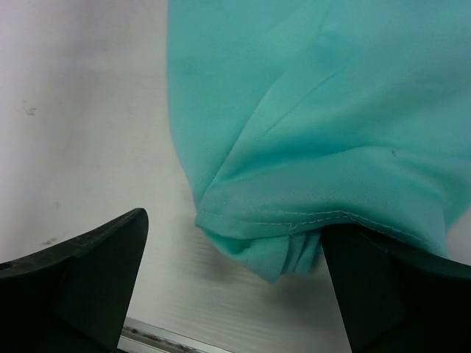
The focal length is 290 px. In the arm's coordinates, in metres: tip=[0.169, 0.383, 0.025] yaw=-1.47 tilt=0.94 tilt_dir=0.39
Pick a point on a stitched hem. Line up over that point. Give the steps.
Stitched hem: pixel (288, 218)
Spot straight below the gripper: (228, 211)
Error right in the picture ≈ 0.034 m
Error up in the picture ≈ 0.000 m
Picture right, in the arm's axes = (cos(yaw), sin(yaw)) = (cos(-1.47), sin(-1.47)) = (0.101, -0.995)
Picture up, in the arm's axes = (-sin(yaw), cos(yaw)) = (0.995, 0.101)
Move = error right × picture right + error up × picture up = 0.034 × (0.101, -0.995) + 0.000 × (0.995, 0.101) = (0.003, -0.034) m
Target = tip + move = (0.169, 0.383) + (0.003, -0.034) = (0.172, 0.349) m
Length of the move = √(0.003² + (-0.034)²) = 0.034 m
Already lined up (within 0.02 m)? 0.034 ≥ 0.02, so no
